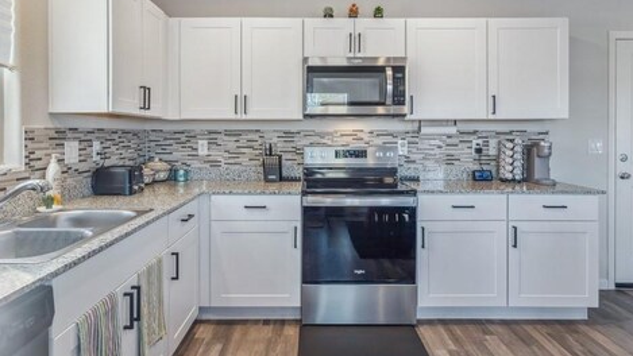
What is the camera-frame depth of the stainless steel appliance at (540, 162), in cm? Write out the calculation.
Edges: (537, 140), (541, 184)
Physical size across the line of sight ≈ 32.4 cm
Size in the image = √((541 - 537)² + (184 - 140)²) = 44 px
Focal length ≈ 420 px
Distance = focal length · physical size / size in the image = 420 · 32.4 / 44 = 309.3 cm
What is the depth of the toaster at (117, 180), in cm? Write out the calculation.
Edges: (91, 180), (143, 180)
Physical size across the line of sight ≈ 30.5 cm
Size in the image = 143 - 91 = 52 px
Distance = focal length · physical size / size in the image = 420 · 30.5 / 52 = 246.3 cm
